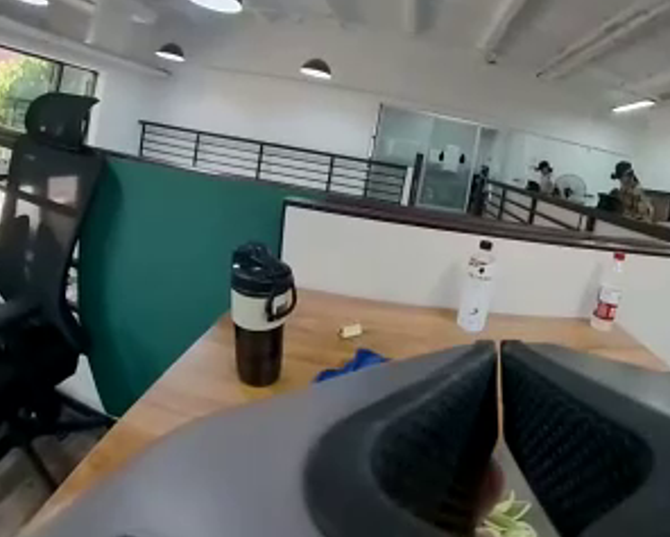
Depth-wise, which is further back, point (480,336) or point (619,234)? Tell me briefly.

Point (619,234), I'd say.

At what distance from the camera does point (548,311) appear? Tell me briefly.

85.3 cm from the camera.

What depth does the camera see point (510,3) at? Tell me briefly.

Close to 303.6 cm.

